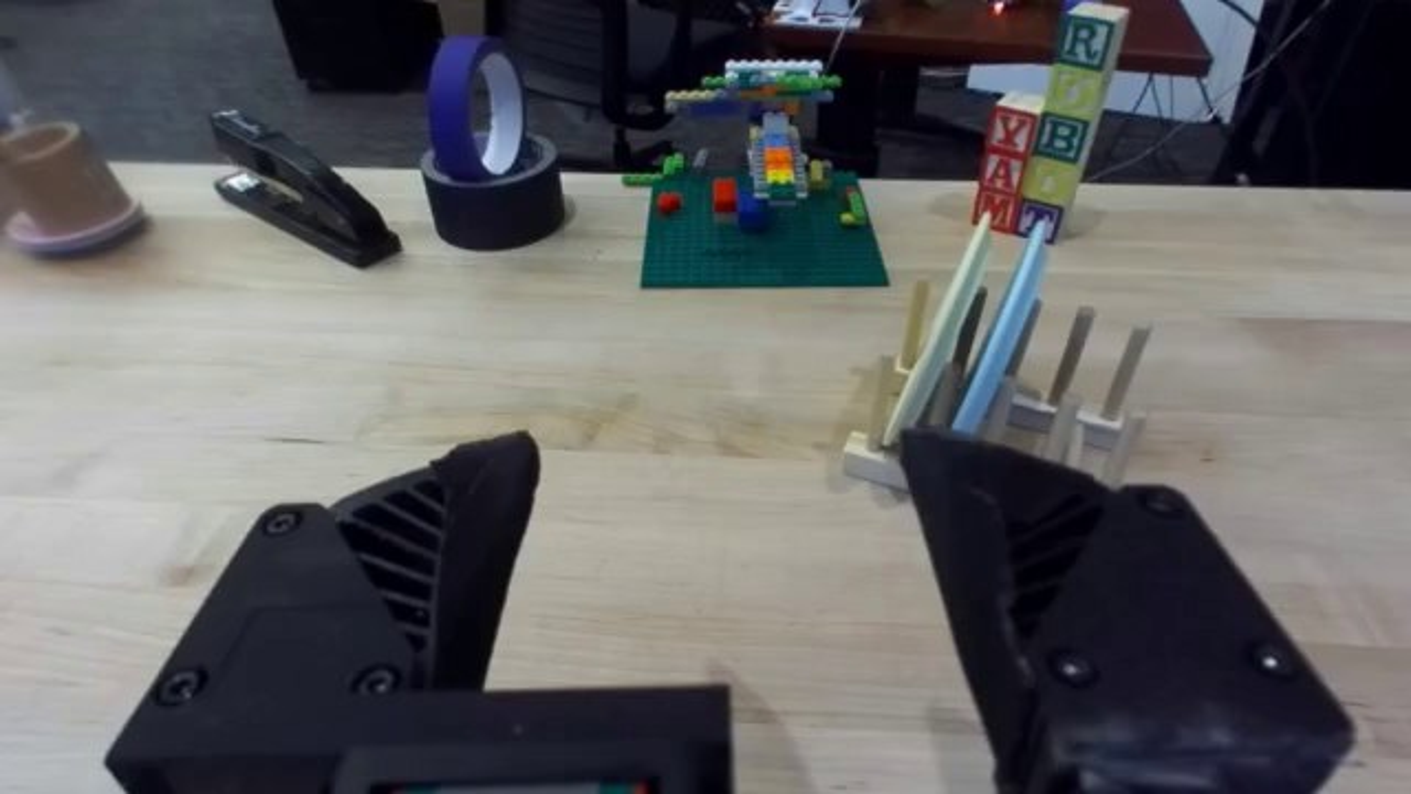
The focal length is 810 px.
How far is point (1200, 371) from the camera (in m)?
0.45
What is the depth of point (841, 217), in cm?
56.8
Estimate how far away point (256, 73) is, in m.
3.38
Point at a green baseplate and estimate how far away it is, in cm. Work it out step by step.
Pixel: (805, 252)
Edges: (646, 230), (869, 228)
Apparent size = sqrt((869 - 646)^2 + (230 - 228)^2) = 223 px
Real size ≈ 15.8 cm
Distance = focal length * real size / apparent size = 810 * 15.8 / 223 = 57.4 cm
